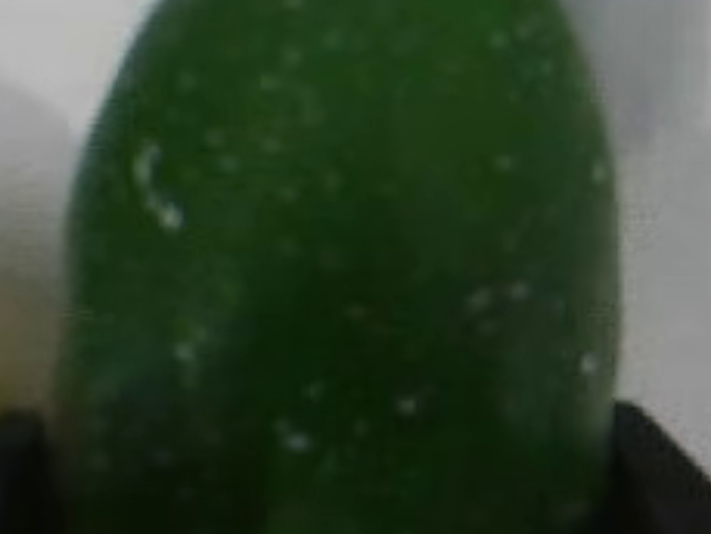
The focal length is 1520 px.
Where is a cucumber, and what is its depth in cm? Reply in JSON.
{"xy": [333, 383], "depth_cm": 9.3}
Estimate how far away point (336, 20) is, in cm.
9.5
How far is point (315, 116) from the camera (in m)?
0.093
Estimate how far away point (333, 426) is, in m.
0.093
